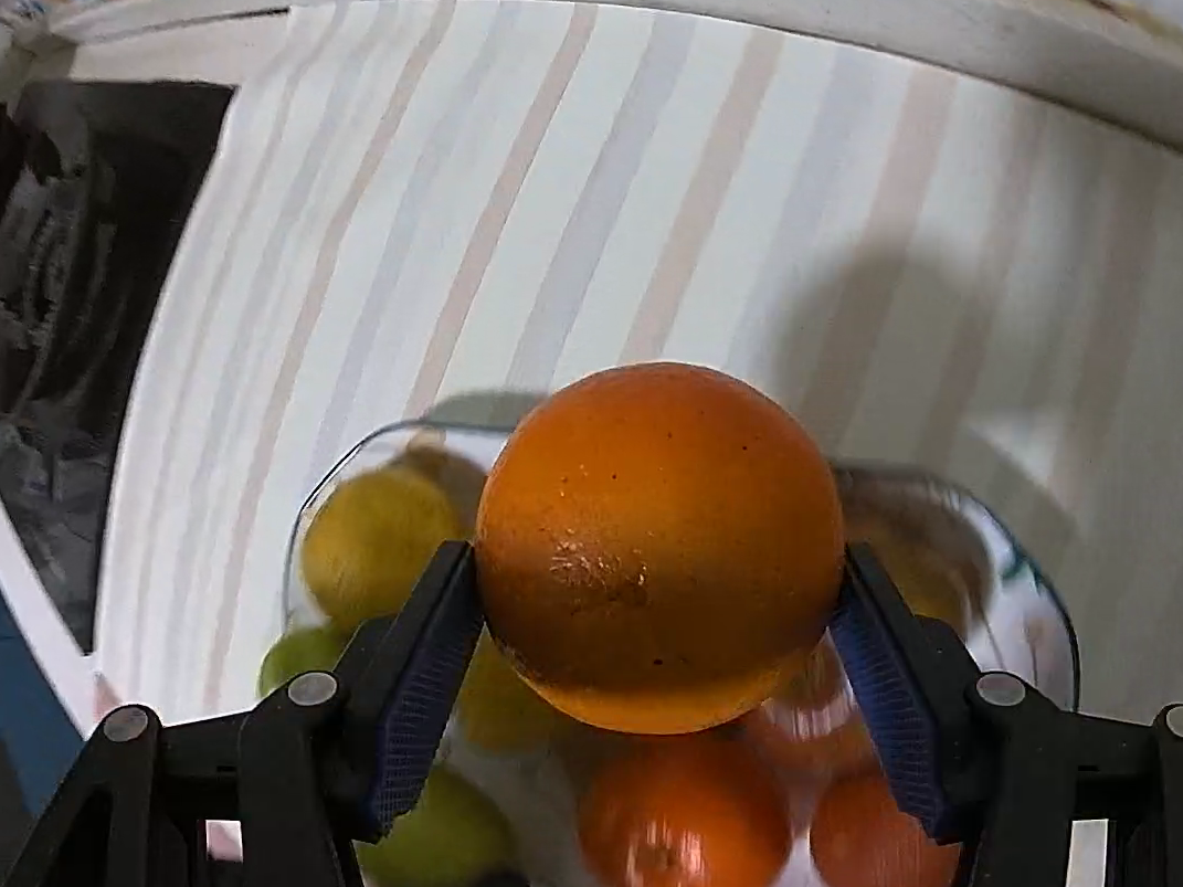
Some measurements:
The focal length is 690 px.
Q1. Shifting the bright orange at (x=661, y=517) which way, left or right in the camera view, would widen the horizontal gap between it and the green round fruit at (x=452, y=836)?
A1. right

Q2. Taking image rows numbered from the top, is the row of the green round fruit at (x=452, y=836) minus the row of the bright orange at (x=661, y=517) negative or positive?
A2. positive

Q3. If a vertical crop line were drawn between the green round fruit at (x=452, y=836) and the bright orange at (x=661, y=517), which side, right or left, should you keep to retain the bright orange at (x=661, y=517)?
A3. right

